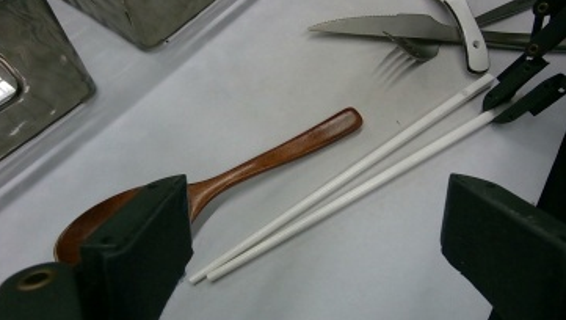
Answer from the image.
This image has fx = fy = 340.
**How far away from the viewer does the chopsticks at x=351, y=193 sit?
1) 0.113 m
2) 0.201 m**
2

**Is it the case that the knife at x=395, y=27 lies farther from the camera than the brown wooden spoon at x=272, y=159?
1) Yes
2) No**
1

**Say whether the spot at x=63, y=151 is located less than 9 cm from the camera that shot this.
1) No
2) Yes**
1

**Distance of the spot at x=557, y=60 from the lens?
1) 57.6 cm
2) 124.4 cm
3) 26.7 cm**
3

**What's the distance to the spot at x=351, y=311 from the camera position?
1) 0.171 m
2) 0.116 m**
1

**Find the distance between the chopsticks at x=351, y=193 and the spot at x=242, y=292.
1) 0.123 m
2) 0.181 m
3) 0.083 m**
3

